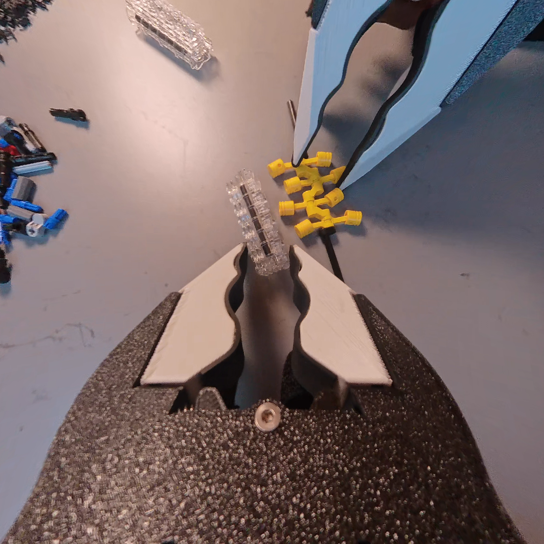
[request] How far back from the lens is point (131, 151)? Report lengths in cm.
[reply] About 16.7 centimeters from the camera.
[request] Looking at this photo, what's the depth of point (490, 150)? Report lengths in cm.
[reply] Point (490, 150) sits about 17.4 centimeters away.
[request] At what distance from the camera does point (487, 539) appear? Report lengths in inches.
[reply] Maybe 1.5 inches.
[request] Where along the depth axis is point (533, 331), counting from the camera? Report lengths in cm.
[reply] Around 15.2 centimeters.
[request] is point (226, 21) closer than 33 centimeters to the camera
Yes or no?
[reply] Yes.
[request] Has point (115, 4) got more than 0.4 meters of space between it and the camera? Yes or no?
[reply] No.
